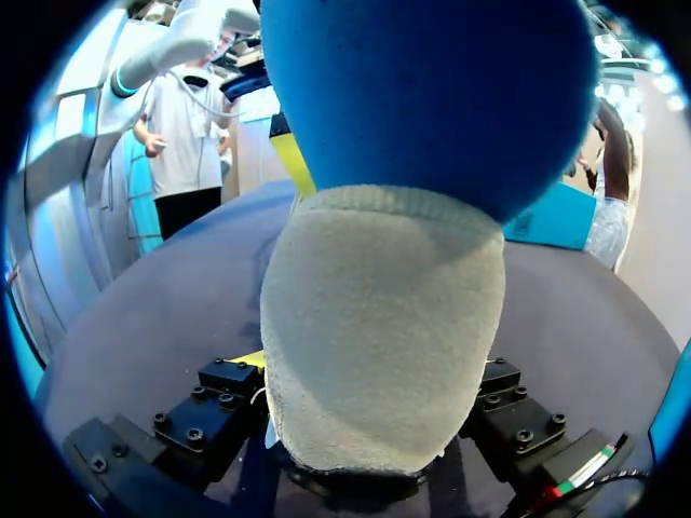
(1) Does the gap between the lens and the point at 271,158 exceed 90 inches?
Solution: no
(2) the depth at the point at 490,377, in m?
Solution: roughly 0.066 metres
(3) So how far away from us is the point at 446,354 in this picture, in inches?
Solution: roughly 1.8 inches
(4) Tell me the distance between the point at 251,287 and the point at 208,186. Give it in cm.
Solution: roughly 78.5 centimetres
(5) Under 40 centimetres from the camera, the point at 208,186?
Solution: no
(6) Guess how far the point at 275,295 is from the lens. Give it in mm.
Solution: roughly 52 millimetres
